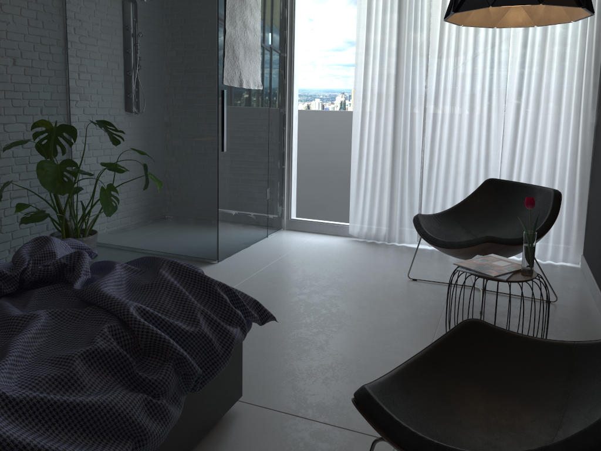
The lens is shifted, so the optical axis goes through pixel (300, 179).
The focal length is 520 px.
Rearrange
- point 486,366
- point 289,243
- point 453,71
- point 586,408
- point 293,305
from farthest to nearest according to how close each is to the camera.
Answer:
point 289,243 → point 453,71 → point 293,305 → point 486,366 → point 586,408

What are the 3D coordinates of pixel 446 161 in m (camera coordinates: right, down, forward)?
(1.18, -0.14, 4.21)

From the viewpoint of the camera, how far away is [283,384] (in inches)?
86.5

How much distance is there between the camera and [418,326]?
2.81 m

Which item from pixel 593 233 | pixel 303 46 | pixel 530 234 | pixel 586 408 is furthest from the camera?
pixel 303 46

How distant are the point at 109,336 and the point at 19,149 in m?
3.03

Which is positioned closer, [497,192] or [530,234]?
[530,234]

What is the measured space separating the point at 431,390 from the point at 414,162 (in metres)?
2.93

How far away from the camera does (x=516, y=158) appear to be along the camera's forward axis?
4.05 meters

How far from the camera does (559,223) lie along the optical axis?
3951 millimetres

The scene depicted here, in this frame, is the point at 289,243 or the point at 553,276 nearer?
the point at 553,276

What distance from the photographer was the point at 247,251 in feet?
13.7

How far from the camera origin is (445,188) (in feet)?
13.9

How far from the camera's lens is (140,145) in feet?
13.1

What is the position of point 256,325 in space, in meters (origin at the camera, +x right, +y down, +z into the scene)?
(-0.23, 0.78, 2.78)

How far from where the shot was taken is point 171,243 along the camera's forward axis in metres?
3.99

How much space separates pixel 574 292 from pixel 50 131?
366 centimetres

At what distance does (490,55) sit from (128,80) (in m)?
2.79

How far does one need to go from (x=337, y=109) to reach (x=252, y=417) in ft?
10.3

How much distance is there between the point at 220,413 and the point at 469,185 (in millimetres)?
2933

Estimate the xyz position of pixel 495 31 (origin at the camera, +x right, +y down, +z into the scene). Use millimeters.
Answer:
(1477, -1122, 3937)

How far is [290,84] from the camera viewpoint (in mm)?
4737

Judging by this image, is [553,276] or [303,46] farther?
[303,46]
